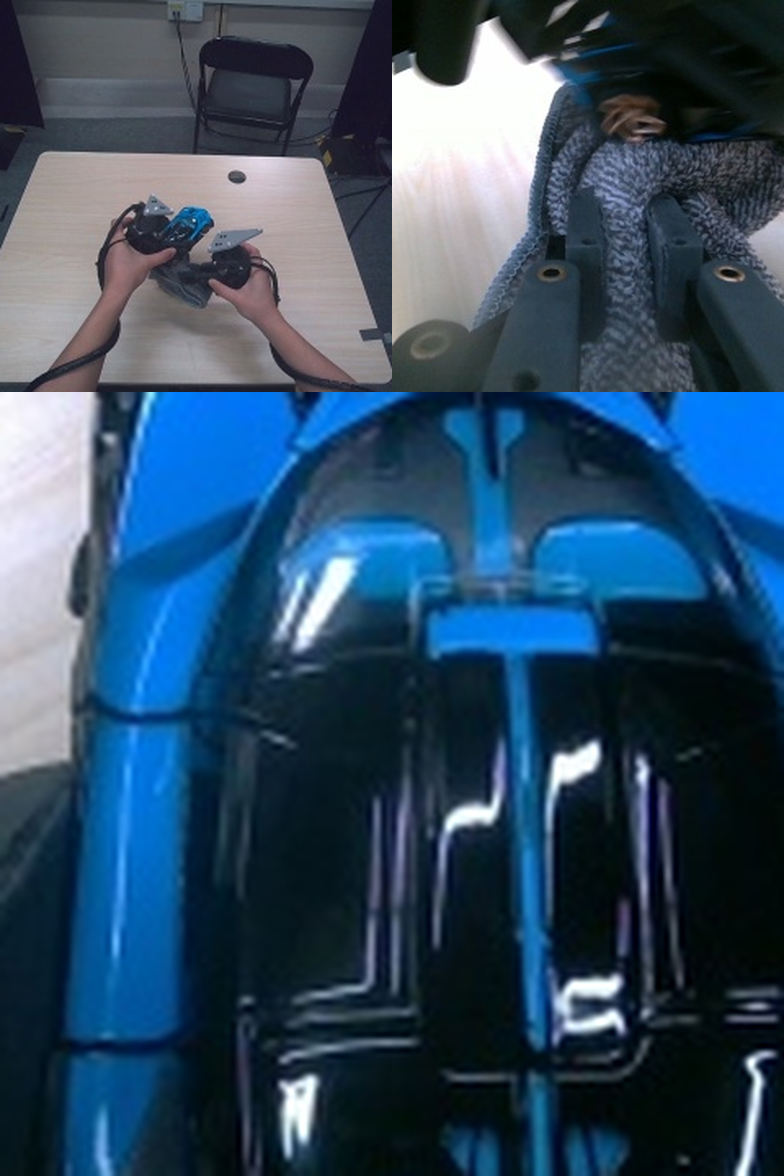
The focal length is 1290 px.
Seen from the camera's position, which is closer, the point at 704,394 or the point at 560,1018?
the point at 560,1018

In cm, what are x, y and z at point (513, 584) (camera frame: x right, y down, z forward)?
(0.8, -1.3, 8.7)

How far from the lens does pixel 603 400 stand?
0.095 meters

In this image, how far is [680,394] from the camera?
9.8 cm

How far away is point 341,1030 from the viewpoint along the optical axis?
3.05 inches

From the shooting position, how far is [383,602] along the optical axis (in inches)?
3.42

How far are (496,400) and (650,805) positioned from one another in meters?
0.033

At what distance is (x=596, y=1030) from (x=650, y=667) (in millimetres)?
24

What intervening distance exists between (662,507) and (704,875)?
2.7 centimetres

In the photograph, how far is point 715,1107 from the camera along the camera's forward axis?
77 millimetres

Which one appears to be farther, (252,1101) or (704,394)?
(704,394)

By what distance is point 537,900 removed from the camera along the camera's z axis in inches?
3.12

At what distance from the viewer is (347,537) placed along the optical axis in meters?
0.089

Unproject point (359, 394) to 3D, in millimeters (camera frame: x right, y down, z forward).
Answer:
(-2, -29, 96)

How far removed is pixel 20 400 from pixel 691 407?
230 mm

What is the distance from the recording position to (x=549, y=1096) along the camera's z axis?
76 millimetres

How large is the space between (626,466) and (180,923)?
45 millimetres

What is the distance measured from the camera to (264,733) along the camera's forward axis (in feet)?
0.280

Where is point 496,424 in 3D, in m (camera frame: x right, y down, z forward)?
(0.008, -0.026, 0.094)
